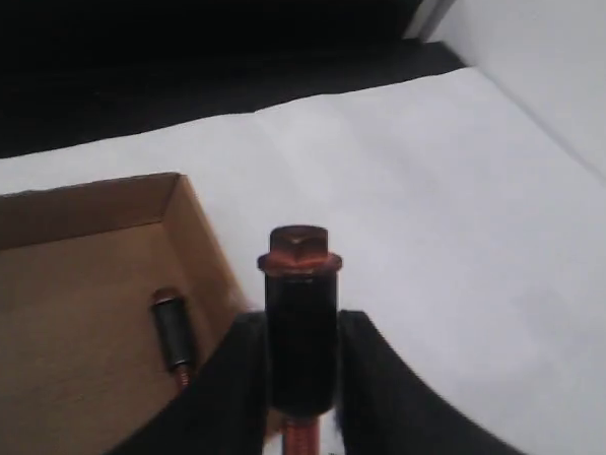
Operator: Could you estimate how far the brown cardboard box seen at (63, 334) is from the camera?
[A] 25cm
[B] 13cm
Robot: A
Operator: Tell me how far into the scene the black sleeve seen at (300, 338) sits, measured from the camera.
[A] 11cm
[B] 6cm
Robot: A
Operator: I'd like to know the distance between the black sleeve seen at (300, 338) and the copper-coloured bolt seen at (297, 250). A rough figure will do.
Robot: 2cm
Operator: Need the farther of the surface at (407, 313) and the copper-coloured bolt seen at (297, 250) from the camera.
[A] the surface at (407, 313)
[B] the copper-coloured bolt seen at (297, 250)
Robot: A
Operator: Not the pixel distance, the real one: how far is the surface at (131, 449) from the brown cardboard box seen at (63, 334)?
[A] 38cm
[B] 20cm
[C] 11cm
[D] 6cm
Robot: B
Operator: how far away is the surface at (67, 395) from the camera in this shot
[A] 12cm
[B] 6cm
[C] 23cm
[D] 3cm
Robot: C
